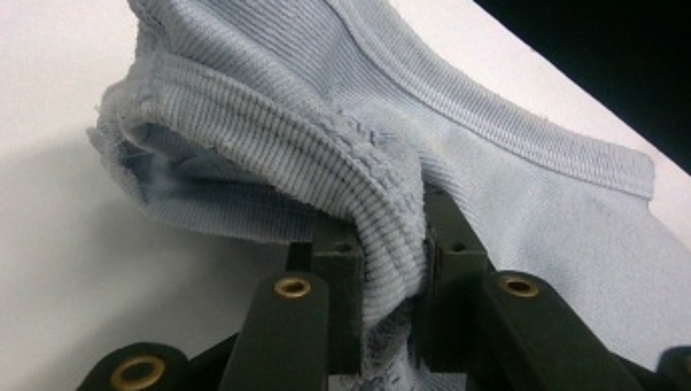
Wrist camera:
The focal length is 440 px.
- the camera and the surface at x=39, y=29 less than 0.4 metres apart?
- Yes.
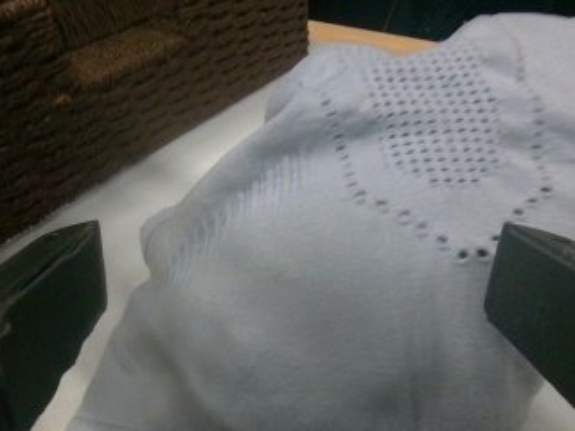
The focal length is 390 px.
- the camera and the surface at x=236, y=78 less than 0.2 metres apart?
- No.
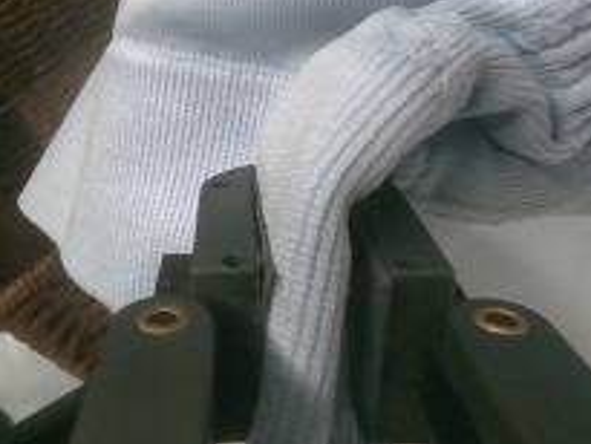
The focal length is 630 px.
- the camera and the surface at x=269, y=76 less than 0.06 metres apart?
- No.
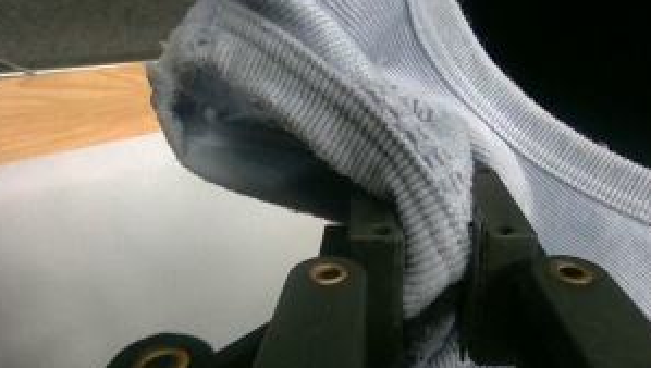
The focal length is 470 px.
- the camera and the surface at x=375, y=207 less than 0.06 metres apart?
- No.
